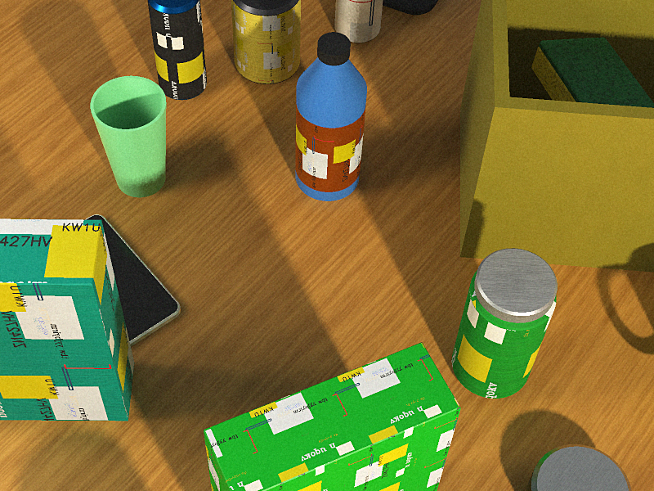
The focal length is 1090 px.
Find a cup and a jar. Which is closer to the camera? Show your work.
Cup: at (135, 146), depth ≈ 104.0 cm
Jar: at (503, 322), depth ≈ 89.3 cm
Comparison: 89.3 < 104.0
Closer to the camera: jar
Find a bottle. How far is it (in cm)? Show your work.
Location: (329, 122)
Endpoints: (296, 114), (363, 118)
Size in the image = √((363 - 296)² + (118 - 114)²) = 67 px
Real size ≈ 6.5 cm
Depth = focal length × real size / size in the image = 1090 × 6.5 / 67 = 105.7 cm
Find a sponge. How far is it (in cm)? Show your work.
Location: (587, 73)
Endpoints: (532, 65), (631, 73)
Size in the image = √((631 - 532)² + (73 - 65)²) = 99 px
Real size ≈ 9.3 cm
Depth = focal length × real size / size in the image = 1090 × 9.3 / 99 = 102.4 cm
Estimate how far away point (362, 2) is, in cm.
120.1
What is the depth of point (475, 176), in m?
1.010
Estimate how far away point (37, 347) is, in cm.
86.5
